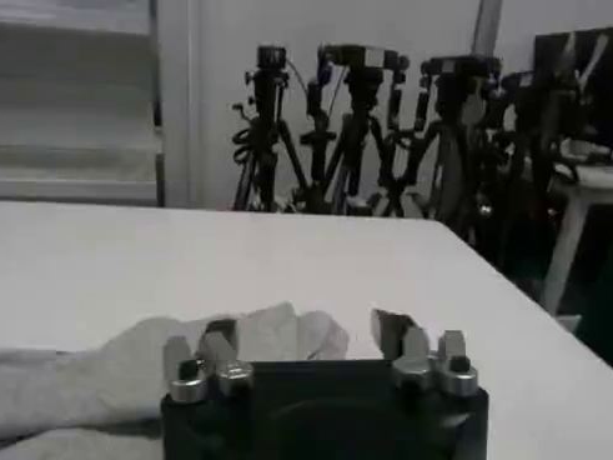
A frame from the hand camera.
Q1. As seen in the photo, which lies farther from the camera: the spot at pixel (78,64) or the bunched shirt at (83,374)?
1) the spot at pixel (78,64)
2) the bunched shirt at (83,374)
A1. 1)

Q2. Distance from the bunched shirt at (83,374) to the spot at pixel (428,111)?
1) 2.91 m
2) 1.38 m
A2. 2)

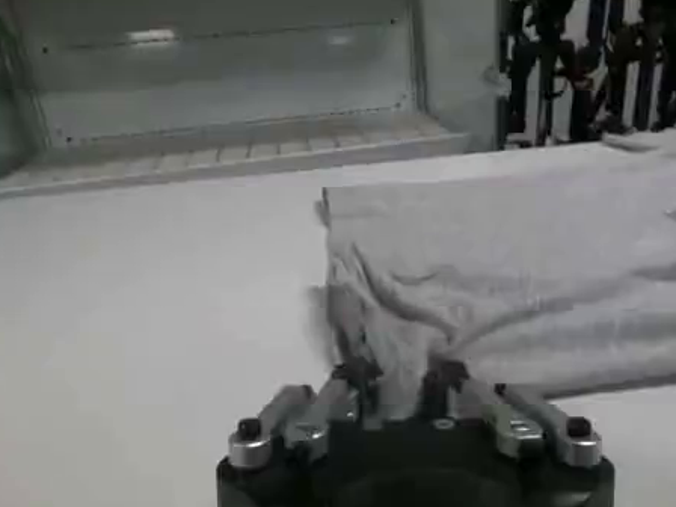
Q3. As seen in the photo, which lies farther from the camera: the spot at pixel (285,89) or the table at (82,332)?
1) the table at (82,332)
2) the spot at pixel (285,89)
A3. 2)

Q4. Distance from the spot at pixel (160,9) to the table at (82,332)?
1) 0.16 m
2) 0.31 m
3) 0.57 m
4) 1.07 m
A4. 4)

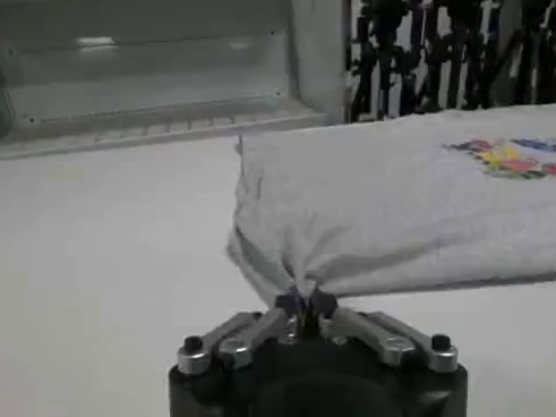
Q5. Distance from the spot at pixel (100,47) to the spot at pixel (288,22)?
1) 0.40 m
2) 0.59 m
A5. 2)

